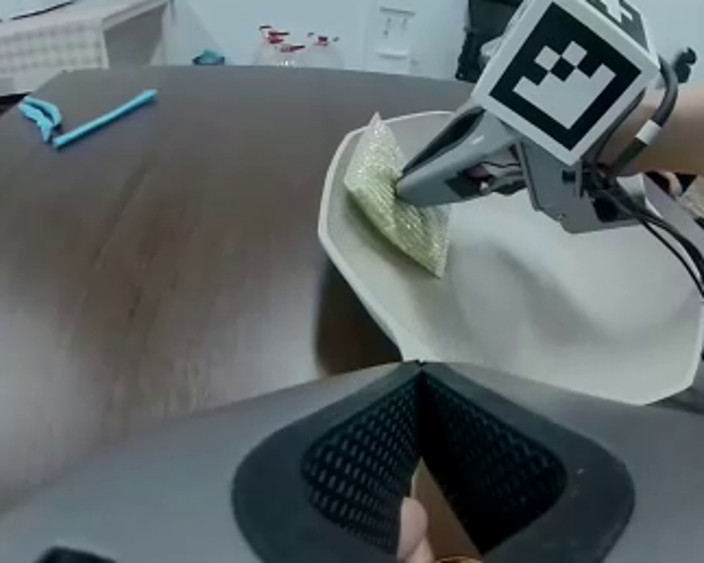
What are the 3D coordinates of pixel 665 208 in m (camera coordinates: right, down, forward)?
(0.537, -0.100, 0.403)

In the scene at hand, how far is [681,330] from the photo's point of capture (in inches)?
7.24

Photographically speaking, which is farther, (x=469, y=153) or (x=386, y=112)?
(x=386, y=112)

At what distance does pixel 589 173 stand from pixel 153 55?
2.838m

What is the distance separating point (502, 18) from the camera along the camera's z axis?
181.3 centimetres

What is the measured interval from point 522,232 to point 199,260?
0.312 metres

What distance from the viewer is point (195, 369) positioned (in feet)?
0.749

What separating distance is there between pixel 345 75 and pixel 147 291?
22.04 inches

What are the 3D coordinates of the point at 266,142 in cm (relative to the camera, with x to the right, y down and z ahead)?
(-11.6, -17.5, 40.7)

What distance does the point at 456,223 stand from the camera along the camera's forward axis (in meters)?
0.317

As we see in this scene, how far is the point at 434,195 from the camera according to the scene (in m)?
0.236

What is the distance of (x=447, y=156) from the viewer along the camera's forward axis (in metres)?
0.207

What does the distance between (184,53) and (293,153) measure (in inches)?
98.25

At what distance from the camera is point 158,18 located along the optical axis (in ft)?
5.585

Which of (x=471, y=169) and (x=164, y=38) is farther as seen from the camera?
(x=164, y=38)

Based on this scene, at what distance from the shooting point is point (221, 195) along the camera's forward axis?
337 mm

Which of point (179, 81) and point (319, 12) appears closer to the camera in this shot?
point (179, 81)

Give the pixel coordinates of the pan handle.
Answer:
[452, 540]
